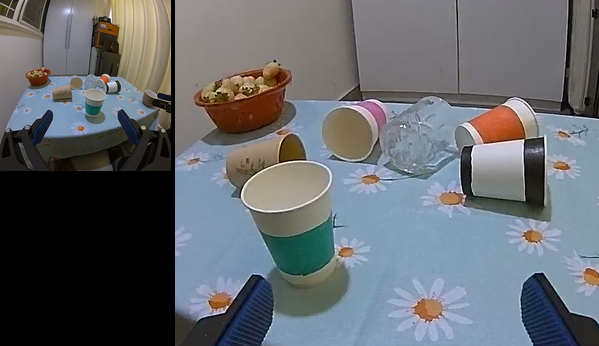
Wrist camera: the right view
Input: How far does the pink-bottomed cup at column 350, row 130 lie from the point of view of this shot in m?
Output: 0.489m
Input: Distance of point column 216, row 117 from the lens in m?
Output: 0.597m
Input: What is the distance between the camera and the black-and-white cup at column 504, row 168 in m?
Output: 0.367m
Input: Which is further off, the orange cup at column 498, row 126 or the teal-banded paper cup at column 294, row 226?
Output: The orange cup
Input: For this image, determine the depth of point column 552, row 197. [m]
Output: 0.396m
